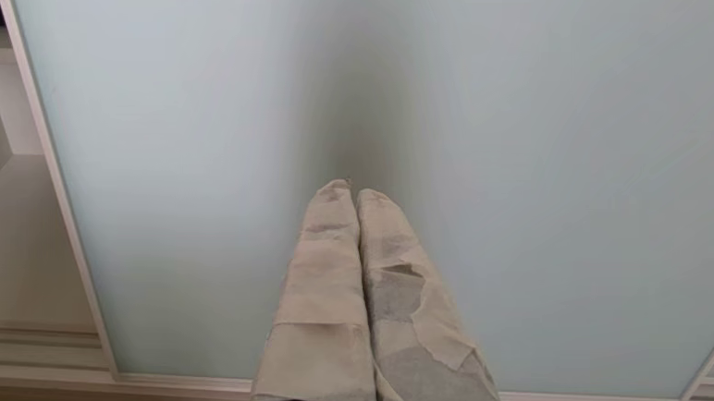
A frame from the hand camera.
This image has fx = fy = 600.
Query: Quick check: how far is the spot at pixel 693,239 from the spot at pixel 166,199?
A) 0.84 m B) 0.57 m
Result: B) 0.57 m
Query: What is the distance between the camera and the spot at pixel 52,78?
A) 0.56 m B) 0.25 m
Result: A) 0.56 m
Query: Let me know the depth of the spot at pixel 529,53.
A) 0.06 m B) 0.26 m C) 0.55 m D) 0.13 m
Result: C) 0.55 m
Query: What's the depth of the spot at pixel 148,270 in this frame?
A) 0.32 m B) 0.70 m
Result: B) 0.70 m
Query: Could you check which is nearer to the camera, the spot at pixel 56,272 or the spot at pixel 693,239?
A) the spot at pixel 693,239 B) the spot at pixel 56,272
Result: A) the spot at pixel 693,239
Query: How far does the spot at pixel 226,195 lie from the point of view of this shot?
A) 0.64 m B) 0.19 m C) 0.35 m
Result: A) 0.64 m
